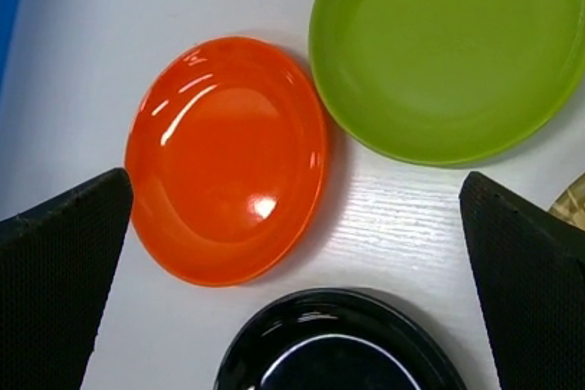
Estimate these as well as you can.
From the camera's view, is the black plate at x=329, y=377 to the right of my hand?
Yes
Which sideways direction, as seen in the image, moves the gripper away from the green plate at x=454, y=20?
Left
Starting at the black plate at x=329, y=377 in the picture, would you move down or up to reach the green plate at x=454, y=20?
Up
